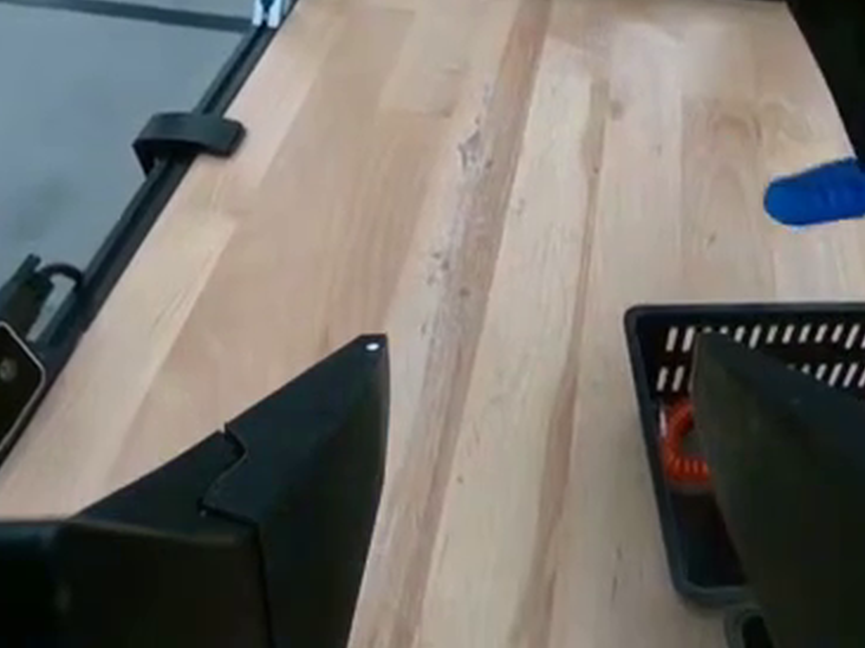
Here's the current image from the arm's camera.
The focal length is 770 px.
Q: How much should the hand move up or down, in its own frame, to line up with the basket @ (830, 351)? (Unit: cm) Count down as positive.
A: 10.2
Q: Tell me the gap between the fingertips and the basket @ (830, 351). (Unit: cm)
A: 25.5
